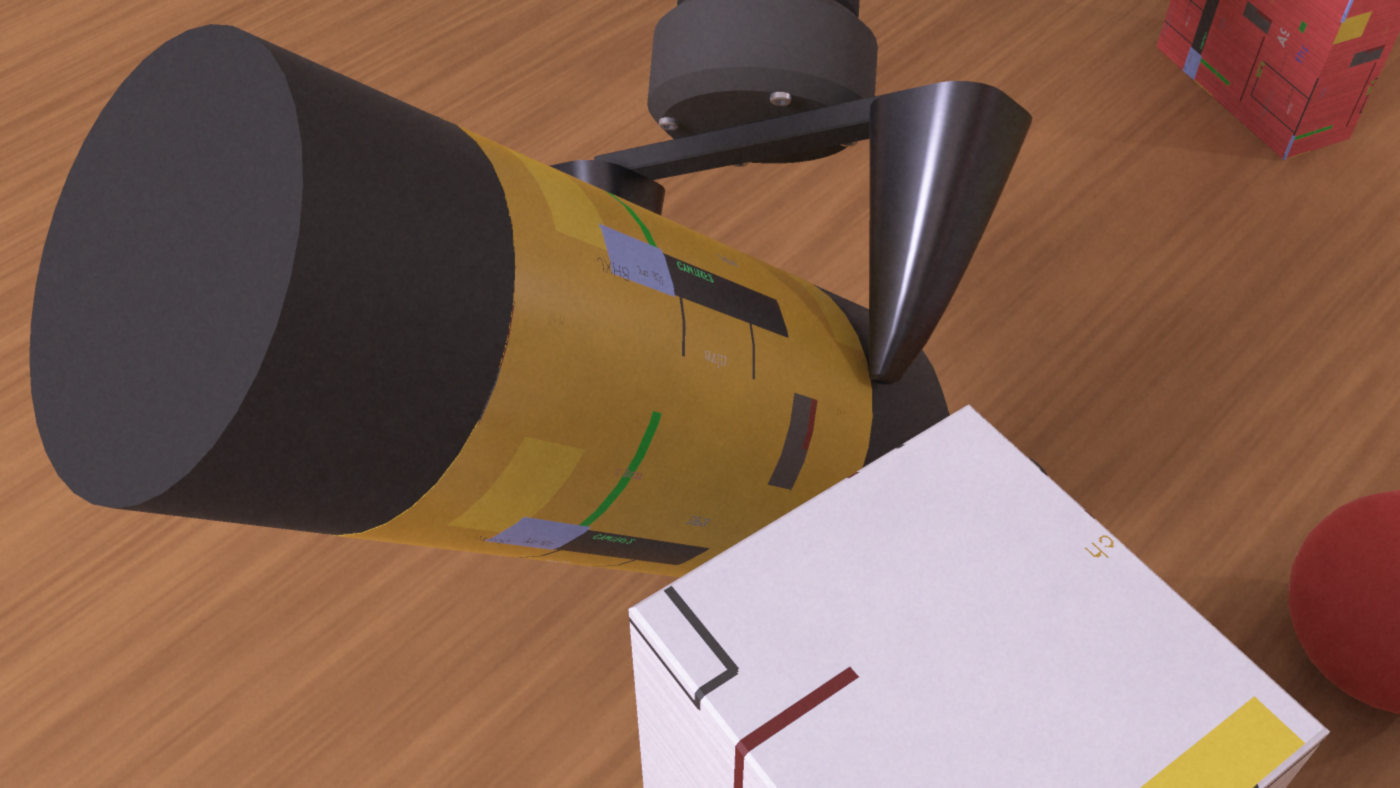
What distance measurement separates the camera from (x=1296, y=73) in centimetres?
55.3

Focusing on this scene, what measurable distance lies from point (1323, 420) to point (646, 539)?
0.326m

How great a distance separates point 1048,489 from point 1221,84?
17.59 inches

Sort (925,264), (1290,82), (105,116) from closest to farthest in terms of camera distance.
(105,116)
(925,264)
(1290,82)

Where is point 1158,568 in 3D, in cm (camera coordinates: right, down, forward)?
(15.3, 5.8, 44.0)

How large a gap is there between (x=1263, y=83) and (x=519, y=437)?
1.547 ft

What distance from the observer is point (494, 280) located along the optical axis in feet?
0.678

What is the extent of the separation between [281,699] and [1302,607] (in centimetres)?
31.2

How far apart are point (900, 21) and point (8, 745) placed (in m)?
0.489

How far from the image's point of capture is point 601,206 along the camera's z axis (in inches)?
9.50

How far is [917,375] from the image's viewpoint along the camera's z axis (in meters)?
0.317

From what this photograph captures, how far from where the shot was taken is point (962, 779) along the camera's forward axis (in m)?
0.186

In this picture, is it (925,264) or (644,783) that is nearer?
(644,783)

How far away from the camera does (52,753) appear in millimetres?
399

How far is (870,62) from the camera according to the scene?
1.052ft

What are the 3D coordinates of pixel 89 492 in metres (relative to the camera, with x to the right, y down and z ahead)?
(-0.093, 0.015, 0.201)

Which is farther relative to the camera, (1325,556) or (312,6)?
(312,6)

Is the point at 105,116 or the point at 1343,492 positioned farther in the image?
the point at 1343,492

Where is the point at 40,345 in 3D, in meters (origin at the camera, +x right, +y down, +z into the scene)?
(-0.110, -0.008, 0.220)

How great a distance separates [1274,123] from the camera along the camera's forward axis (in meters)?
0.574

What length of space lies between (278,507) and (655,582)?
0.802 feet

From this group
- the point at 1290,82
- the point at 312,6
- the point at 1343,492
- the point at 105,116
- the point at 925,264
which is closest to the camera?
the point at 105,116

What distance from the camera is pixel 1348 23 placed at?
0.525 m
